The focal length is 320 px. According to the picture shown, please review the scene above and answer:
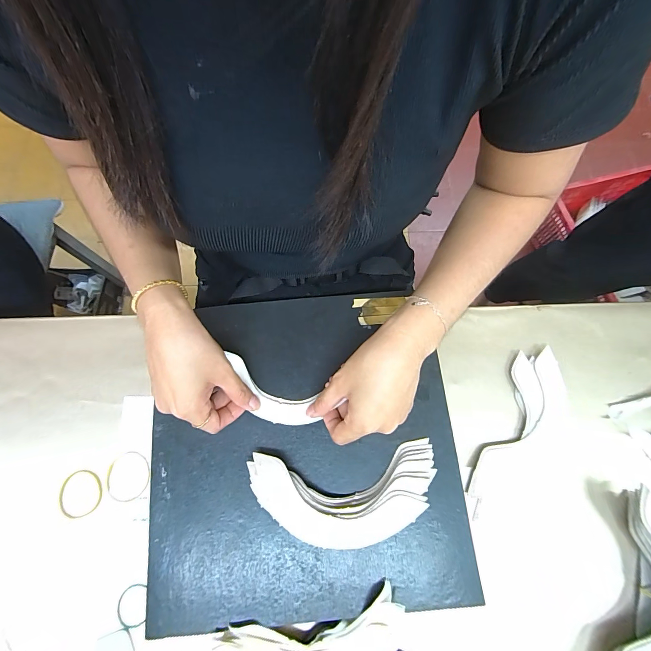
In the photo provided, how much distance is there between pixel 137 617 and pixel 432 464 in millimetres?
312

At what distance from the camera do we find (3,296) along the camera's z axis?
54.7 cm

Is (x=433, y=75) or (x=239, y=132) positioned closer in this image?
(x=433, y=75)

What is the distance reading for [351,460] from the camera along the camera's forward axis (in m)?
0.32

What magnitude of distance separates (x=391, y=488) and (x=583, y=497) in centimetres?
22.6

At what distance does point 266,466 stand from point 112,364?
223mm

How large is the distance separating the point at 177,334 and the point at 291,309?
13.6 centimetres

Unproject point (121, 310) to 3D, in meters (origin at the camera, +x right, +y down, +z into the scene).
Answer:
(-0.603, -0.044, 0.945)

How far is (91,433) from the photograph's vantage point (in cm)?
34.8

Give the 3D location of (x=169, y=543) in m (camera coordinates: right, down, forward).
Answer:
(-0.145, 0.202, 0.297)

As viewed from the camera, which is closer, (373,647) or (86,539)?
(373,647)

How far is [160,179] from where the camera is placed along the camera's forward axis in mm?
202

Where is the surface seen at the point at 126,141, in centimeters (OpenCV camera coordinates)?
(-11.3, -10.4, 18.1)

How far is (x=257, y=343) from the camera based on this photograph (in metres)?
0.36

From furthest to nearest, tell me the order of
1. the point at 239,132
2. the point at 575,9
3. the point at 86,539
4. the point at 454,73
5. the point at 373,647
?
the point at 86,539 > the point at 373,647 > the point at 239,132 > the point at 454,73 > the point at 575,9

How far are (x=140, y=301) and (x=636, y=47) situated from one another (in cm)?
35.6

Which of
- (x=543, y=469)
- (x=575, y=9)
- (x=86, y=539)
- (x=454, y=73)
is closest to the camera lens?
(x=575, y=9)

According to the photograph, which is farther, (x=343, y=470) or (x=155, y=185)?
(x=343, y=470)

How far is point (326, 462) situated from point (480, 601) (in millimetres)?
176

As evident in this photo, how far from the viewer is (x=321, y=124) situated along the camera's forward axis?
179mm

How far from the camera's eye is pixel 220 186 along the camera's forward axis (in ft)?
0.70

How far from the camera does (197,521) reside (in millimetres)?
303

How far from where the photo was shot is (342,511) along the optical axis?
0.29 meters
